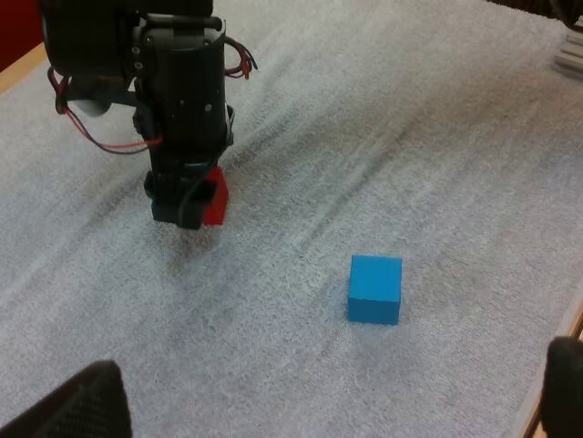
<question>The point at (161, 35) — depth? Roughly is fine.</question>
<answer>34 cm.</answer>
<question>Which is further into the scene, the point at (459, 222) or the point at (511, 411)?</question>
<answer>The point at (459, 222).</answer>
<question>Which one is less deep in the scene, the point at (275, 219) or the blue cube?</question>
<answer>The blue cube.</answer>
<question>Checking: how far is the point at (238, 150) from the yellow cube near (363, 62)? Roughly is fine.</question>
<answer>There isn't a yellow cube in this view.</answer>
